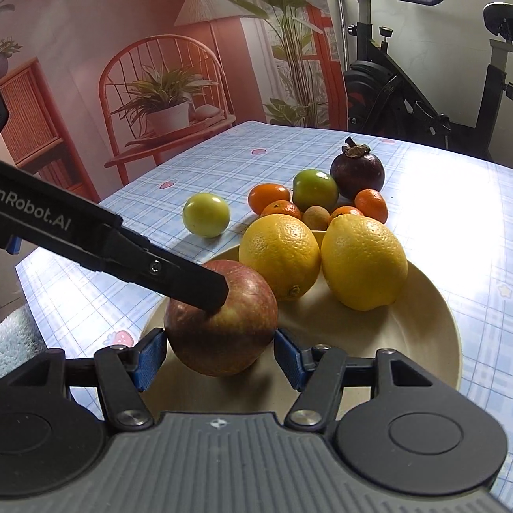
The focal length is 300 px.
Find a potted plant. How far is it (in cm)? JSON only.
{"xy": [160, 98], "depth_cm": 84.1}
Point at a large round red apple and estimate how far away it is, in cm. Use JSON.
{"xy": [221, 342], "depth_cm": 12.8}
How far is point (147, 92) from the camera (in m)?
0.81
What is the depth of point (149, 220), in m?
0.38
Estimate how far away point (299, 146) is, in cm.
46.0
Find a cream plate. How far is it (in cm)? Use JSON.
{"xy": [418, 326], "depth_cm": 15.6}
